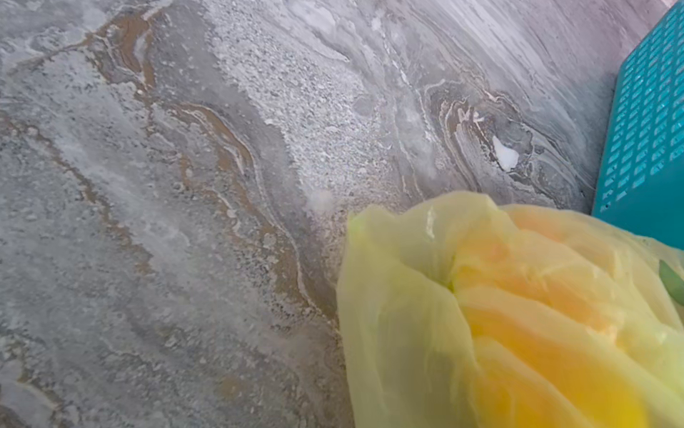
Question: From where the camera is, is the surface at (405, 0) the more distant one compared to the surface at (327, 302)? True or false?
Answer: True.

Question: From where the camera is, is the surface at (406, 159) the more distant one compared to the surface at (641, 9)? True or false?
Answer: False.

Question: From where the camera is, is the surface at (340, 253) the more distant one compared to the surface at (380, 65)? True or false?
Answer: False.

